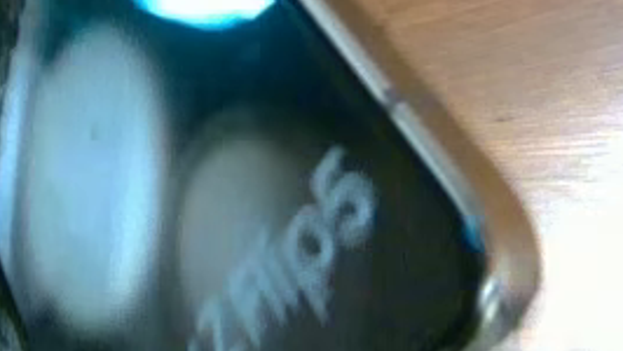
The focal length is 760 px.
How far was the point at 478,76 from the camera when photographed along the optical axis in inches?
15.24

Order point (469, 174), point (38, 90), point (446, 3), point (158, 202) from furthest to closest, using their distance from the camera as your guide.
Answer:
point (446, 3) → point (38, 90) → point (158, 202) → point (469, 174)

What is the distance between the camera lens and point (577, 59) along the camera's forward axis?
33.0cm

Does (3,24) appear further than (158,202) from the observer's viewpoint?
Yes

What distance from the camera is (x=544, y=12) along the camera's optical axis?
333 mm

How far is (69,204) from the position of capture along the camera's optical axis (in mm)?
95

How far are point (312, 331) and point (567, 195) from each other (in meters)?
0.327

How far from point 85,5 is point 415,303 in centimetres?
5.7

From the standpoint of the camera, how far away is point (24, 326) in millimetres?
105

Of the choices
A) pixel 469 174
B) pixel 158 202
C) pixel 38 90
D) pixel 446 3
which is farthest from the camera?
pixel 446 3

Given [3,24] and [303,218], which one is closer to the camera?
[303,218]

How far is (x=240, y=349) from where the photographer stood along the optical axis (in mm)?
72

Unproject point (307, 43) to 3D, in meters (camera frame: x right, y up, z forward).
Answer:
(-0.001, 0.011, 0.066)

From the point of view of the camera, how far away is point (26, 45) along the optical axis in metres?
0.103

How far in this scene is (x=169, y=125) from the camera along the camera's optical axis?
0.079 metres

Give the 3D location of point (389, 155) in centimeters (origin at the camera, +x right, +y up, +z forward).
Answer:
(0.6, 0.2, 6.1)

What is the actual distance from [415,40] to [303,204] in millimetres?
362

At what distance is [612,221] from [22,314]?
30.1 centimetres

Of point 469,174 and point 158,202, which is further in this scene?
point 158,202

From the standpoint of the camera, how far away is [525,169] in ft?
1.275

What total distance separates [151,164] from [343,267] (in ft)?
0.092

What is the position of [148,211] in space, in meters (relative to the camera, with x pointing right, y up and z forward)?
(-0.018, -0.004, 0.082)

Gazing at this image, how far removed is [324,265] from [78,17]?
1.94 inches
